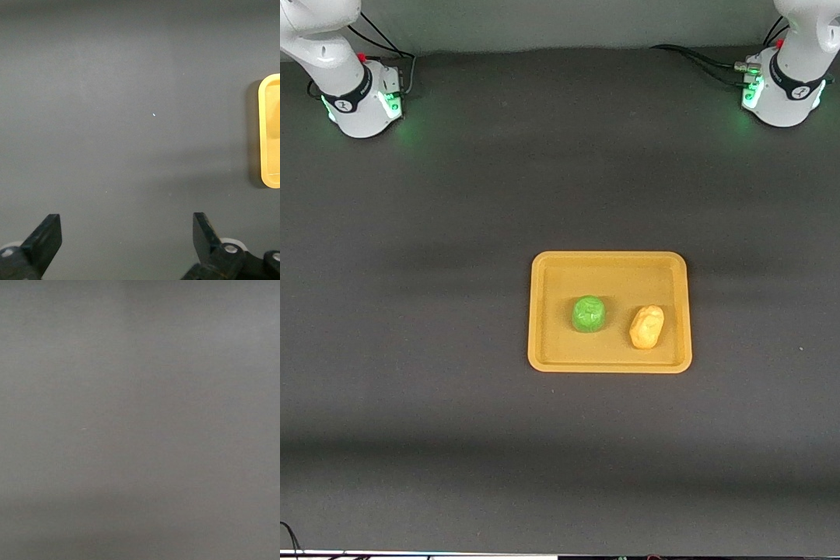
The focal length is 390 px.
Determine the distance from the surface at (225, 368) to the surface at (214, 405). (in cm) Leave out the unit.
5.1
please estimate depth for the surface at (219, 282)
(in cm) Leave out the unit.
52.7
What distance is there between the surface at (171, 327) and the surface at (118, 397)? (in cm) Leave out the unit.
11.8
